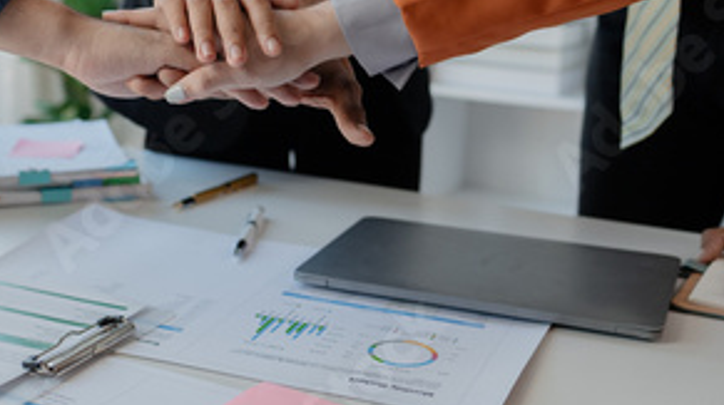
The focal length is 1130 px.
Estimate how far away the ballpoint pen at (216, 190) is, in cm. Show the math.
Edges: (174, 205), (258, 177)
Actual span parallel to the image plane ≈ 11.1 cm
Span in the image = √((258 − 174)² + (205 − 177)²) = 89 px
Distance = focal length × actual span / span in the image = 1130 × 11.1 / 89 = 140.9 cm
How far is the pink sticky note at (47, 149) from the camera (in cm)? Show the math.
Edges: (12, 148), (82, 149)
Actual span parallel to the image plane ≈ 9.4 cm
Span in the image = √((82 − 12)² + (149 − 148)²) = 70 px
Distance = focal length × actual span / span in the image = 1130 × 9.4 / 70 = 151.7 cm
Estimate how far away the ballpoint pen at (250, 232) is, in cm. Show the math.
Edges: (262, 207), (238, 257)
Actual span parallel to the image plane ≈ 6.1 cm
Span in the image = √((262 − 238)² + (257 − 207)²) = 55 px
Distance = focal length × actual span / span in the image = 1130 × 6.1 / 55 = 125.3 cm
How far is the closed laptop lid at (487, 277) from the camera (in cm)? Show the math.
Edges: (314, 252), (671, 301)
Actual span parallel to the image plane ≈ 34.2 cm
Span in the image = √((671 − 314)² + (301 − 252)²) = 360 px
Distance = focal length × actual span / span in the image = 1130 × 34.2 / 360 = 107.3 cm
